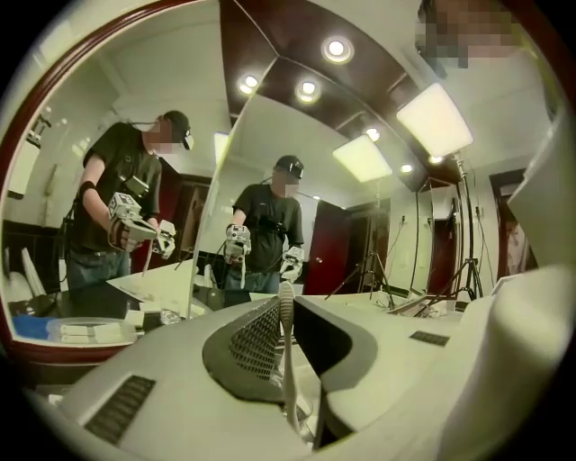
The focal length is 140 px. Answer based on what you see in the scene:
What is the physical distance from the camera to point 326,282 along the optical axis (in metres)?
1.93

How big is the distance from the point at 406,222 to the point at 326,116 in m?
1.43

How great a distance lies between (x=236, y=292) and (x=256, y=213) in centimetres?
54.1

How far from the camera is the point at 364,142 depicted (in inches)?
28.10

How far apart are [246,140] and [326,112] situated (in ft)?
3.15

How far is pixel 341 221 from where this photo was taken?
213.7cm

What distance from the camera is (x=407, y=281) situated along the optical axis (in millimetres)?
1108

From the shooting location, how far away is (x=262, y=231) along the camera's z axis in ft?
3.02

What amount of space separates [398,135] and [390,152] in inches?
8.50

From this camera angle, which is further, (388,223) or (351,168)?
(388,223)

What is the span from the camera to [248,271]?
0.90 m

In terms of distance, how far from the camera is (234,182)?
1666 millimetres

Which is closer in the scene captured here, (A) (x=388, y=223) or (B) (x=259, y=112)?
(B) (x=259, y=112)

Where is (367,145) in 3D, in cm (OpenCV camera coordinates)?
(53.3, -53.3, 71.9)

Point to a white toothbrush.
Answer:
(286,360)

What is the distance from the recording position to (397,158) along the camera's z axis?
2.854ft

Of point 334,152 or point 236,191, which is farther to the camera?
point 236,191

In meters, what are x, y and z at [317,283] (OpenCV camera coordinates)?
(0.465, 0.813, 1.868)
